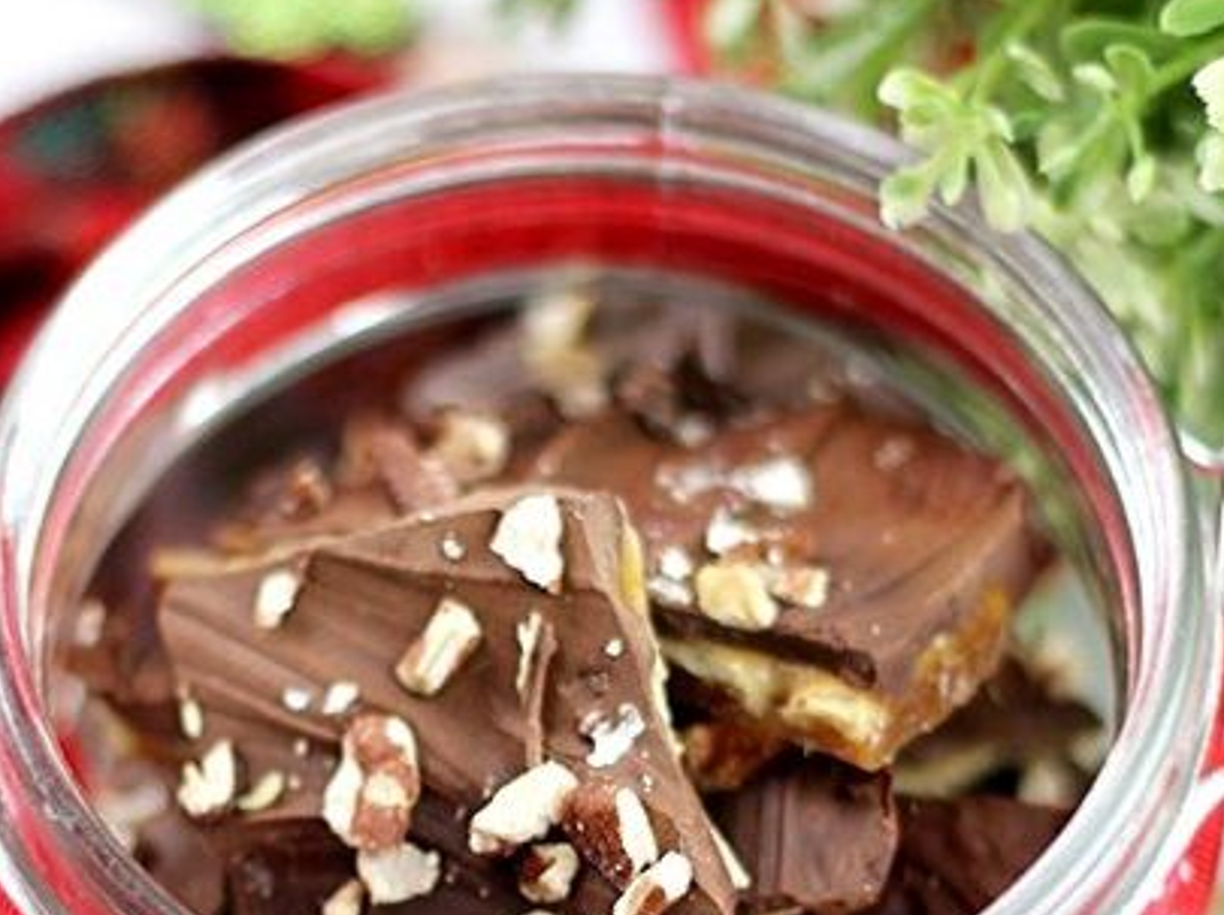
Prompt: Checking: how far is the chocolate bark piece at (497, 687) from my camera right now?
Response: 37.2 centimeters

